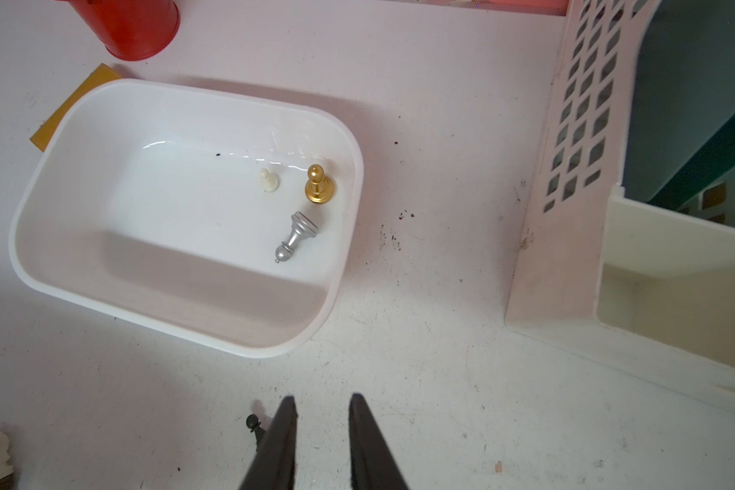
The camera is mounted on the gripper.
Prompt: How much further along its pointing direction must the tool tip go to reach the level of the tiny white pawn @ (269, 181) (m)?
Response: 0.202 m

Prompt: is the tiny white pawn @ (269, 181) more right than the gripper fingers
Answer yes or no.
Response: no

Prompt: How far in front of the tool tip does the red cup sit along the approach axis, ignoring sideways offset (m)?
Response: 0.301 m

Prompt: Lateral shift needed to align the end effector with the red cup (m)?
Response: 0.203 m left

